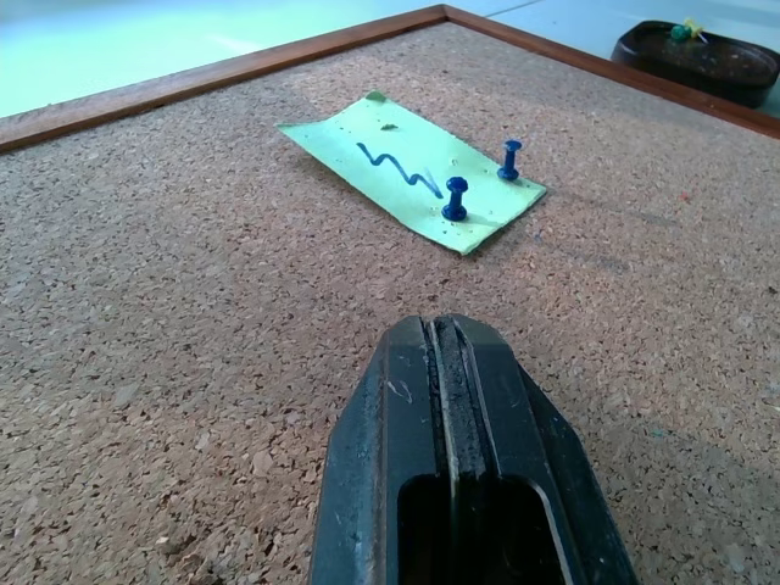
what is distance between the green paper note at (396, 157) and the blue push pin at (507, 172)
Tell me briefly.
approx 4.0 cm

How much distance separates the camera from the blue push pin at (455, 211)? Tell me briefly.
Looks like 15.0 cm.

